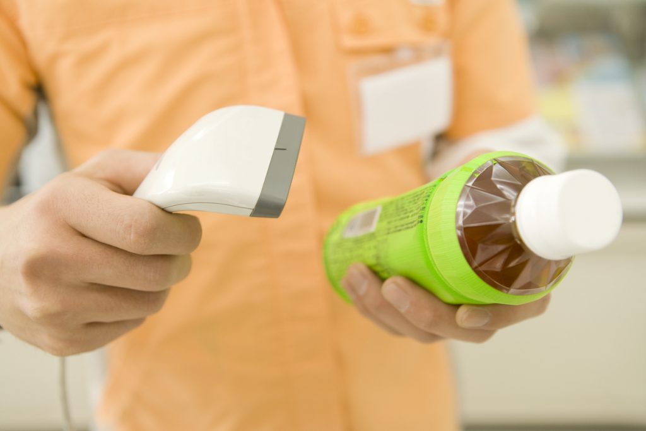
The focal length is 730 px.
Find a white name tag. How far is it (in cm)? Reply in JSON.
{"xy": [405, 104], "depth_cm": 51.8}
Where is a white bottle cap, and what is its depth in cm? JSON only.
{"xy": [568, 213], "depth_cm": 29.6}
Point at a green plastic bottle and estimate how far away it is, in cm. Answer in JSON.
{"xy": [481, 230], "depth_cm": 32.0}
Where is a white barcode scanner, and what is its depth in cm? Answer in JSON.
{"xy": [229, 164], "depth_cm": 32.3}
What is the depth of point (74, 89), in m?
0.450
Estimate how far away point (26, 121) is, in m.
0.461
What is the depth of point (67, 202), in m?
0.341
